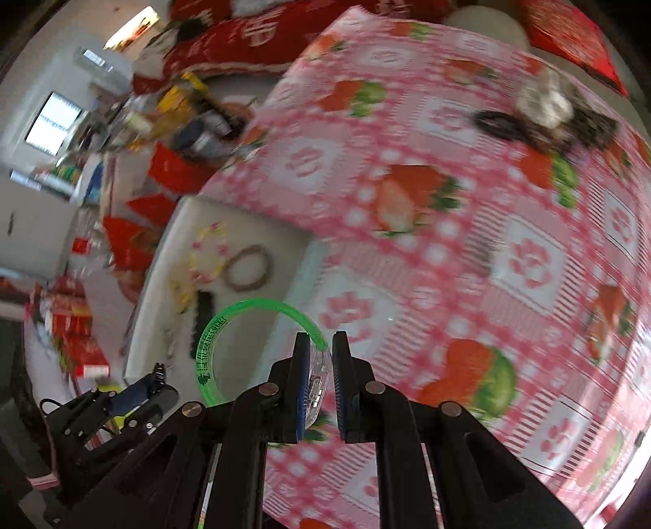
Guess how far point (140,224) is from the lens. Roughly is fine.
Approximately 52 centimetres

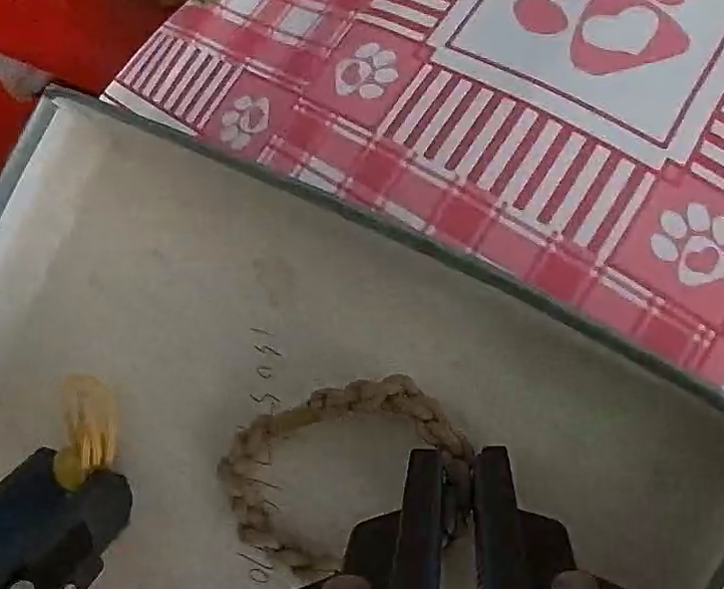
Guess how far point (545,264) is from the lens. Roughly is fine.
Approximately 14 centimetres

